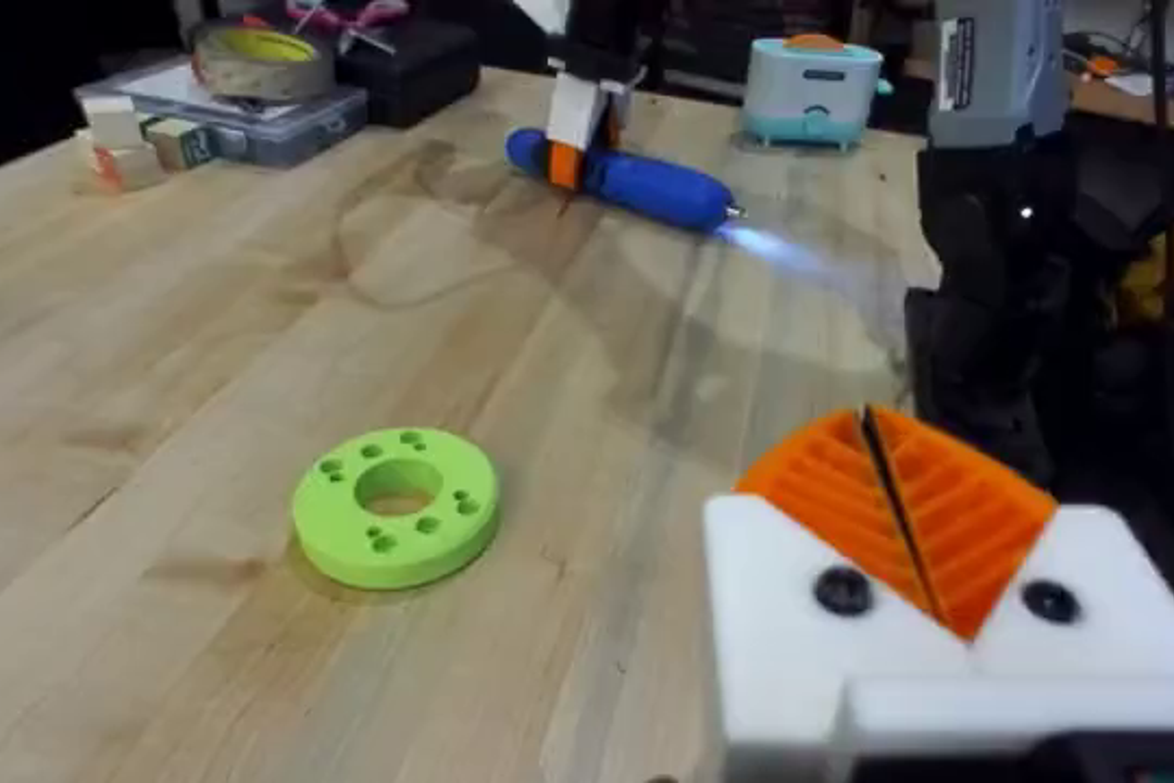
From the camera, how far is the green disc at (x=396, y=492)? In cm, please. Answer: Roughly 37.5cm.
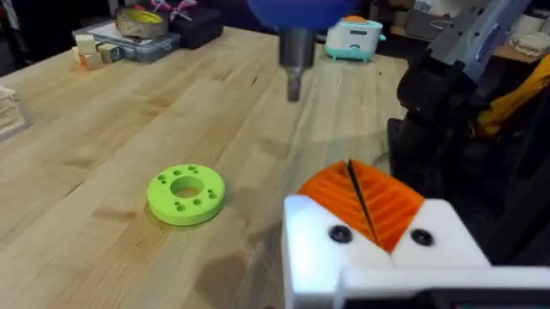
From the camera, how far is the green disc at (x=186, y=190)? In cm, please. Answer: Roughly 38.4cm.
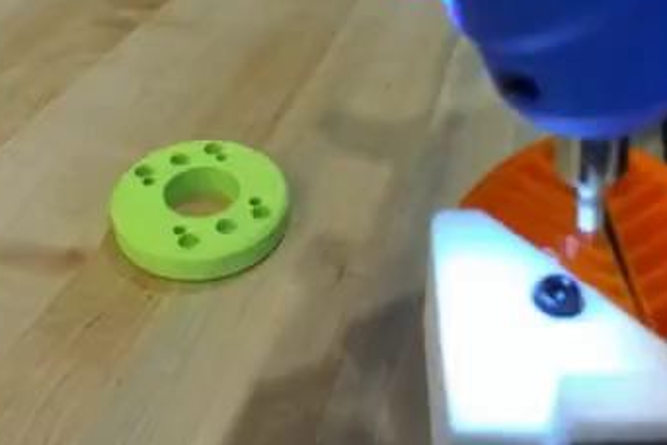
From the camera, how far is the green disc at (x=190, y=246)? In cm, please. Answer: Roughly 34.3cm.
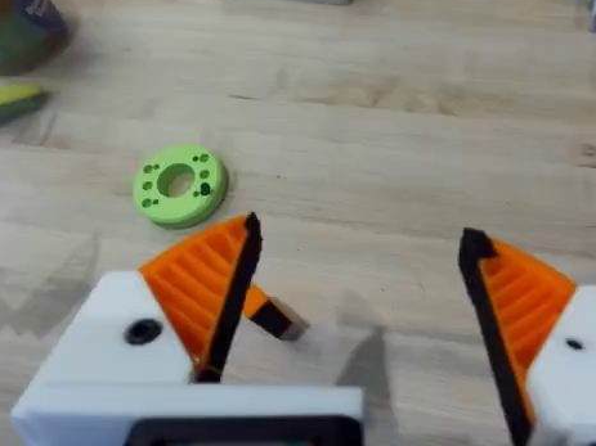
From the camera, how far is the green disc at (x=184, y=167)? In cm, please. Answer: Roughly 47.2cm.
